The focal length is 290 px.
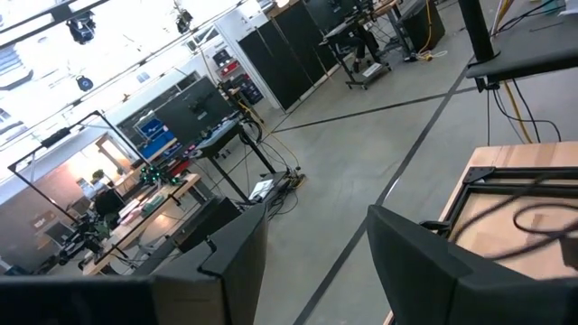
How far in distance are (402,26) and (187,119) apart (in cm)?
319.8

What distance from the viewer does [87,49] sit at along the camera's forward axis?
13.632 ft

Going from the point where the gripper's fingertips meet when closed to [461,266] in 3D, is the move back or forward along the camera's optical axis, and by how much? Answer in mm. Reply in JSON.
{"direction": "back", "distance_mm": 48}

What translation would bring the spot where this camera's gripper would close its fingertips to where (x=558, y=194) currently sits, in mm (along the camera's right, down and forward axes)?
(539, 42, 485)

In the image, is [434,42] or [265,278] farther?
[434,42]

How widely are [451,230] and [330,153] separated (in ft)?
9.510

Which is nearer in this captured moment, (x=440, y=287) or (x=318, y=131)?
(x=440, y=287)

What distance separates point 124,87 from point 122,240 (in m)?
3.028

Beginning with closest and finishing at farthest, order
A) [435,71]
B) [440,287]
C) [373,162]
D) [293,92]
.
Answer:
[440,287], [373,162], [435,71], [293,92]

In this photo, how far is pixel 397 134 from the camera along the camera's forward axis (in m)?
3.021

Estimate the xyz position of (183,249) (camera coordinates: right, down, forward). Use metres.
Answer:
(-0.899, 0.707, 2.427)

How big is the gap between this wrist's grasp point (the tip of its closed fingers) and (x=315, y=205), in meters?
2.794

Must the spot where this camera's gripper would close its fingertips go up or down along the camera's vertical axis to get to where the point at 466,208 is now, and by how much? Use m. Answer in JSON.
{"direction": "down", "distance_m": 0.089}

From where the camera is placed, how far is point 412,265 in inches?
2.90

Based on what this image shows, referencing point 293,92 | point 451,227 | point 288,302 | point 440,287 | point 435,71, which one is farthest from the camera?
point 293,92

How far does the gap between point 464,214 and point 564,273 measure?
22.1cm

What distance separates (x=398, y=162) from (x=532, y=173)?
2000 mm

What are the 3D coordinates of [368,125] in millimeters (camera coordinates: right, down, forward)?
(940, -474, 3562)

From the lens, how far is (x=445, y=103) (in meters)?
2.934

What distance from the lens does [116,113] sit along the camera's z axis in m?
4.445

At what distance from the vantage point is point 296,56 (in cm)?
540.7

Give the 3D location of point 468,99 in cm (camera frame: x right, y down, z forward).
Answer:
(167.9, -61.9, 275.8)

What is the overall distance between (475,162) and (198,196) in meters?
2.700

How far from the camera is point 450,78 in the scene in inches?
129.72

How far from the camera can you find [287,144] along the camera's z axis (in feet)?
14.974

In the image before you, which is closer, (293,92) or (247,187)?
(247,187)

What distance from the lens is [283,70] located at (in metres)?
5.372
